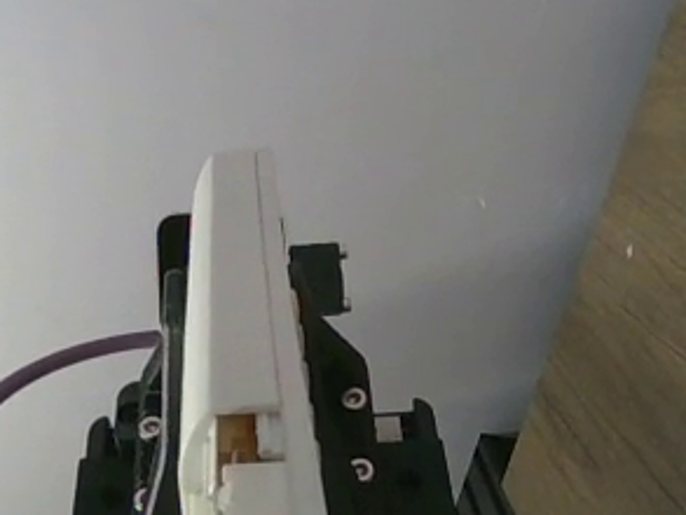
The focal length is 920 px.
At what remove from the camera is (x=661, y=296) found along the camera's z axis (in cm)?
51.1

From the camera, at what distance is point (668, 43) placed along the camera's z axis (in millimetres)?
551

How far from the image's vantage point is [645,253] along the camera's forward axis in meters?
0.54

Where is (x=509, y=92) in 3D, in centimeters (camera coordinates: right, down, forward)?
(10.8, -10.9, 62.4)

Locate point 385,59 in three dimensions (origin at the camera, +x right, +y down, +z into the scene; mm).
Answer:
(26, -128, 606)

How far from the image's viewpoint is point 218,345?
124 mm

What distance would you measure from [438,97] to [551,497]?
0.887 feet

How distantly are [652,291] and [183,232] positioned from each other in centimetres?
32.3

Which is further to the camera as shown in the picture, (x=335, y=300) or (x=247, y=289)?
(x=335, y=300)

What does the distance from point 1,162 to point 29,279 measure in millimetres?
88

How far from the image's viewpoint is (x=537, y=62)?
2.029 ft

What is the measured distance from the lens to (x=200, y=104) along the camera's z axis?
60.3 centimetres

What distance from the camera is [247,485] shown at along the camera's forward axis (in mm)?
101

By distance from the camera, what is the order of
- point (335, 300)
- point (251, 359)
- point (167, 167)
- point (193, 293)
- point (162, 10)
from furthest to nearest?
point (167, 167), point (162, 10), point (335, 300), point (193, 293), point (251, 359)

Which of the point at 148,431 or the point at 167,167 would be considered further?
the point at 167,167

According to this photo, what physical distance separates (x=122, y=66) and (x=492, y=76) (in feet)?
0.79

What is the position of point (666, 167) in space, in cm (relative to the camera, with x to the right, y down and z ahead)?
(17.8, -5.0, 52.9)

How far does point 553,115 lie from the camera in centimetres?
63.4

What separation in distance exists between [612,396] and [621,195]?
124mm

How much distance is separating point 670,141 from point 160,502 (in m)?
0.41

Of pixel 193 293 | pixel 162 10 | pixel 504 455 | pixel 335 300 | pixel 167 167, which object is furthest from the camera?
pixel 504 455

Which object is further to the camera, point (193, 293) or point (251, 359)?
point (193, 293)

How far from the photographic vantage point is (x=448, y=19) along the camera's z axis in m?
0.60
